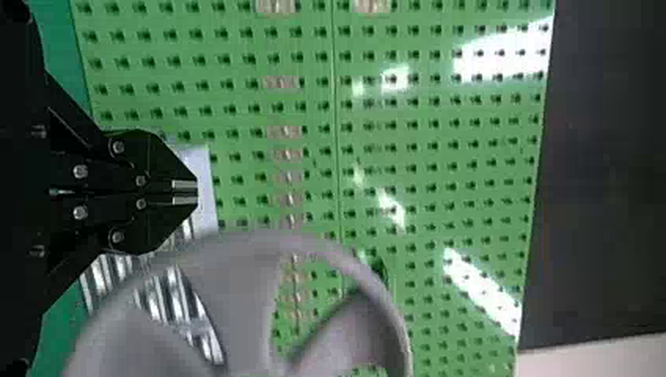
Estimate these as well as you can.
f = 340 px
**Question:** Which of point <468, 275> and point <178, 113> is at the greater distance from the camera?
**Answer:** Point <468, 275>, by depth.

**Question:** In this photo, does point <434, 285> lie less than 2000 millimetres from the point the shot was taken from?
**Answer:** Yep

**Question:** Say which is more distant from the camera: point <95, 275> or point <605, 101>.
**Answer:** Point <605, 101> is further.

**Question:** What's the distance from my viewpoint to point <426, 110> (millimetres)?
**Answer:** 758 millimetres, roughly.

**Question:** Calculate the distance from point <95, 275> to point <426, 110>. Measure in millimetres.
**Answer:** Best guess: 734 millimetres.

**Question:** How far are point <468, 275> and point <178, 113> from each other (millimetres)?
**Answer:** Best guess: 799 millimetres.

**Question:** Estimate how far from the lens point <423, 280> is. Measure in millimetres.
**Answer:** I'd estimate 859 millimetres.

